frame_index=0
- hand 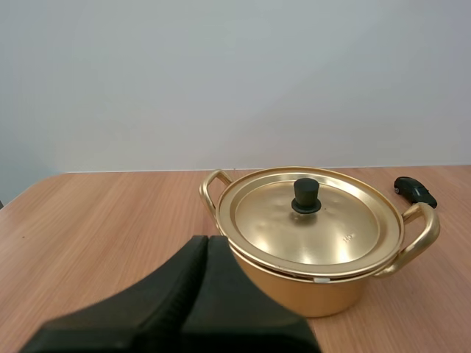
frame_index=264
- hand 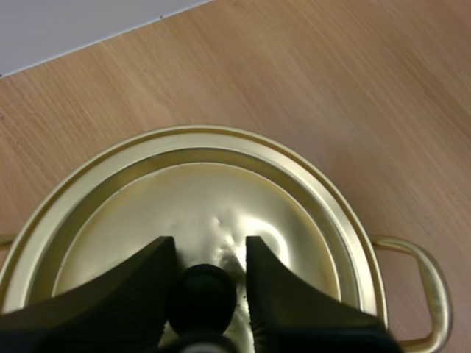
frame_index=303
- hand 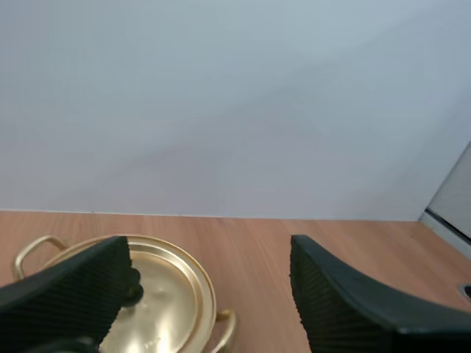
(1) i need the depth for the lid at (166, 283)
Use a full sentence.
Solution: The distance between the lens and the lid at (166, 283) is 28.6 centimeters.
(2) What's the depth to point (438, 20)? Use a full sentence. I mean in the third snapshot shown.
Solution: Relative to the camera, point (438, 20) sits at a depth of 45.6 centimeters.
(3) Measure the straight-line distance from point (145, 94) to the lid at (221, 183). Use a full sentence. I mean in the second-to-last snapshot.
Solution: Point (145, 94) and the lid at (221, 183) sit about 13.2 centimeters from each other.
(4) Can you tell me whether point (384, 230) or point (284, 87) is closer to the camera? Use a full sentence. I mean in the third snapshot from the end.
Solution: Measured from the camera, the closer of point (384, 230) and point (284, 87) is point (384, 230).
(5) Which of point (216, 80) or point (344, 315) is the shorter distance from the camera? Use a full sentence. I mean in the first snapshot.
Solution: Of point (216, 80) and point (344, 315), the shallower in depth is point (344, 315).
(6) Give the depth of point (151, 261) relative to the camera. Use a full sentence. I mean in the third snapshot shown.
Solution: The range from the camera to point (151, 261) is 30.9 centimeters.
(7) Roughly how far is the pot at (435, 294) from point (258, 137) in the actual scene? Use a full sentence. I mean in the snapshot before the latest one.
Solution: The Euclidean distance from the pot at (435, 294) to point (258, 137) measures 11.2 centimeters.
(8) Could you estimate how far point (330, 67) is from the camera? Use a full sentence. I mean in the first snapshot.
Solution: Point (330, 67) has a depth from the camera of 42.4 centimeters.
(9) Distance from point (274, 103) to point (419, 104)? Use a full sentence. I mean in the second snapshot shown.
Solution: Measured in 3D, the distance from point (419, 104) to point (274, 103) is 13.9 centimeters.
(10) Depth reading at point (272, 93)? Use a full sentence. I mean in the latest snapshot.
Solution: The estimated depth of point (272, 93) from the camera is 43.8 centimeters.
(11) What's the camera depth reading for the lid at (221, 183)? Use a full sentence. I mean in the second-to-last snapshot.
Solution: The estimated depth of the lid at (221, 183) from the camera is 14.9 centimeters.
